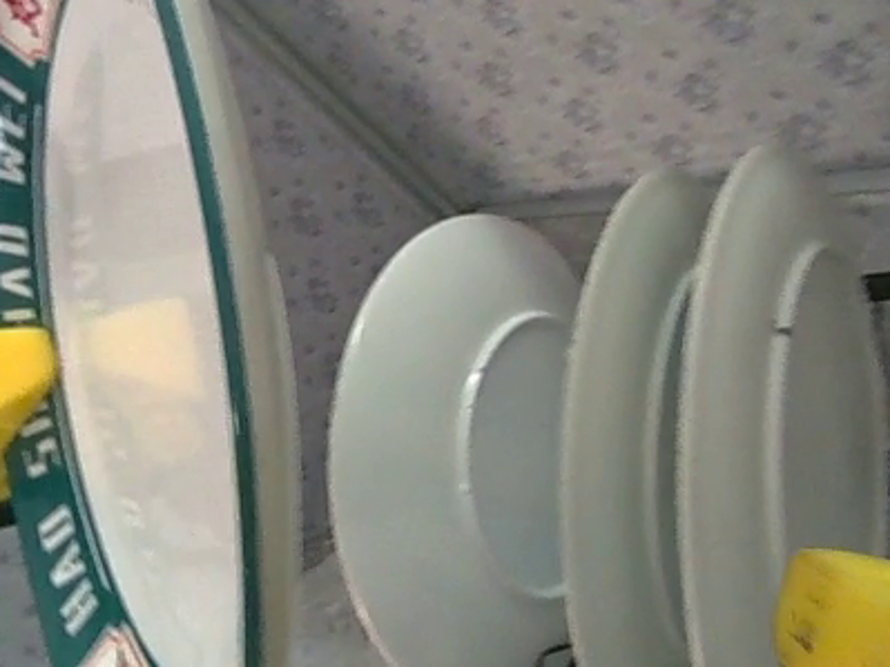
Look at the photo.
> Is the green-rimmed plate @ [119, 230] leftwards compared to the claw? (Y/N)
Y
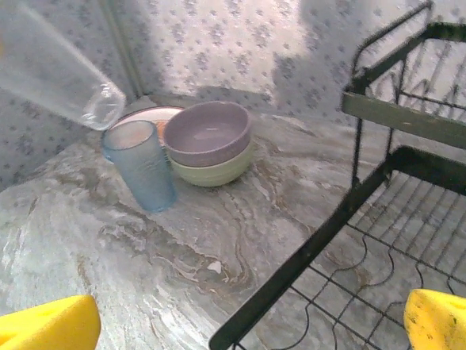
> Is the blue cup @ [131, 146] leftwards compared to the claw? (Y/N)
Y
